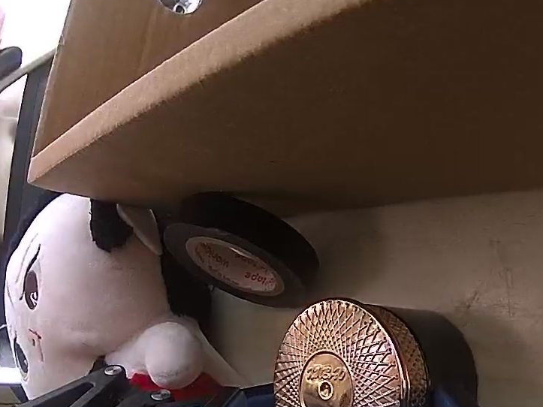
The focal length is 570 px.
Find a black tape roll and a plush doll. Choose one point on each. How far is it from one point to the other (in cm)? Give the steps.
Black tape roll: pixel (222, 237), depth: about 19.3 cm
Plush doll: pixel (92, 288), depth: about 21.6 cm
Difference in the image plane: about 6.4 cm
Depth difference = 21.6 - 19.3 = 2.3 cm
Distance = sqrt(difference in the image plane^2 + depth difference^2) = sqrt(6.4^2 + 2.3^2) = 6.8 cm
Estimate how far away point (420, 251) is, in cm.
18.9
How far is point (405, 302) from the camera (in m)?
0.191
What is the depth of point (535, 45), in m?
0.075
